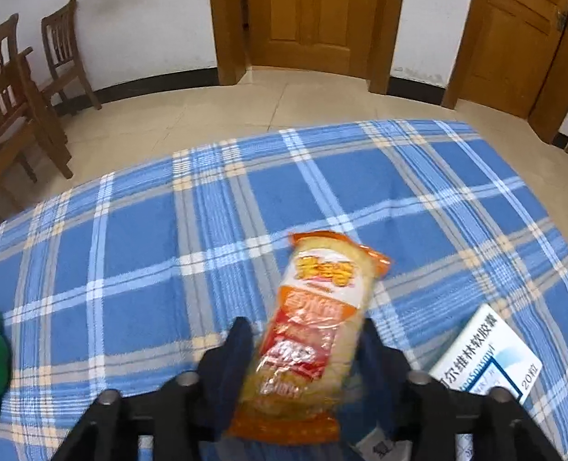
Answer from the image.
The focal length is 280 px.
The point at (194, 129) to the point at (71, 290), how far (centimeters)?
They're about 127.8 centimeters apart.
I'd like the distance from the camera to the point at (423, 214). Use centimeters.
It's 16.3 centimeters away.
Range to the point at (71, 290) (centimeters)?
Around 14.0 centimeters.
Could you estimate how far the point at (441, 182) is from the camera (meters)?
Looks like 0.181 meters.
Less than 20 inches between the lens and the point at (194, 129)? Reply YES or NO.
NO
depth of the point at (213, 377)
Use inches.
About 3.0 inches.
